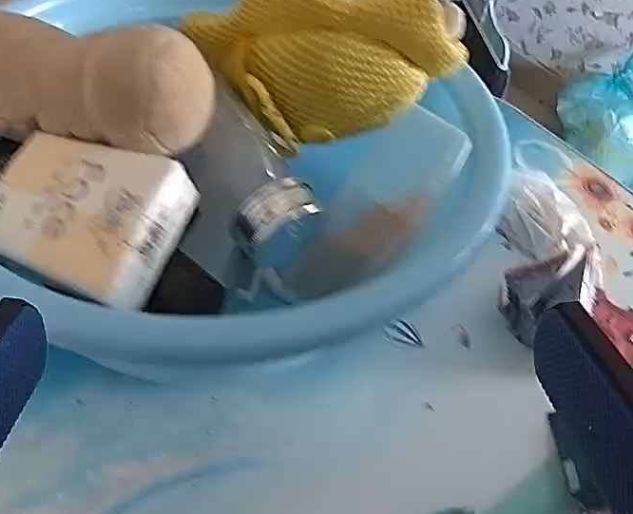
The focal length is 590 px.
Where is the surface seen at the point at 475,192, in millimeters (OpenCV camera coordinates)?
(56, -21, 199)

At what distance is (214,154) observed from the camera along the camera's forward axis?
0.196 metres

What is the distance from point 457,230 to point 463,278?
122mm

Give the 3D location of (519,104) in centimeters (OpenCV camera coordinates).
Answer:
(55.2, -39.1, 147.1)

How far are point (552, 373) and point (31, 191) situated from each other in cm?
15.3

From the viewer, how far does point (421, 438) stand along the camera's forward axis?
0.774 ft

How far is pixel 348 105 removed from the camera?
209 millimetres

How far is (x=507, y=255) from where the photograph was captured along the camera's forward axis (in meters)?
0.318

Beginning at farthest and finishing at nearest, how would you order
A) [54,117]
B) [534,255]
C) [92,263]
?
[534,255] → [54,117] → [92,263]

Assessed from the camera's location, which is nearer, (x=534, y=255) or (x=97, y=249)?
(x=97, y=249)

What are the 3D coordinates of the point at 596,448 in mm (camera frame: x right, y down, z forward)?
(47, 35, 89)

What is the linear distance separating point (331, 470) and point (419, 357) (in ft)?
0.230

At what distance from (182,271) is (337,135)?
0.084 m

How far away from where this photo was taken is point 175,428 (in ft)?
0.732

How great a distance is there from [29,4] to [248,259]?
0.595ft

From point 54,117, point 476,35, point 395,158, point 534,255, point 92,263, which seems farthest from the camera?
point 476,35

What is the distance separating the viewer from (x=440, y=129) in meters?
0.211

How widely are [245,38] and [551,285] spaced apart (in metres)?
0.181

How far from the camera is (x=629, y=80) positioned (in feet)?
3.962

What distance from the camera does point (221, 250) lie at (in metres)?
0.200

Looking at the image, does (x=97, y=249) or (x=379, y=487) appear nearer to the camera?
(x=97, y=249)

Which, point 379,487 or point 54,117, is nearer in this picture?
point 54,117

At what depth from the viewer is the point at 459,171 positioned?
20.8 cm
